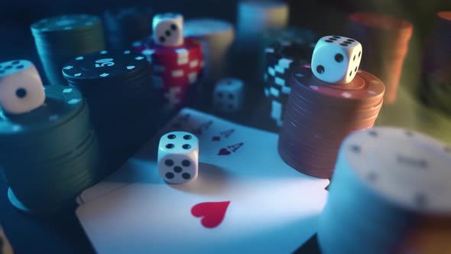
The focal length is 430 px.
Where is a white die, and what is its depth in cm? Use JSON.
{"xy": [336, 59], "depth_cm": 17.9}
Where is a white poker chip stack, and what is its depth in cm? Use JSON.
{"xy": [212, 43], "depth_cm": 26.8}
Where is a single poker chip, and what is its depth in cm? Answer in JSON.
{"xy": [342, 92], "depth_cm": 17.9}
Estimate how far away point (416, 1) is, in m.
0.269
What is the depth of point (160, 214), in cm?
17.6
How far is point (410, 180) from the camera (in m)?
0.135
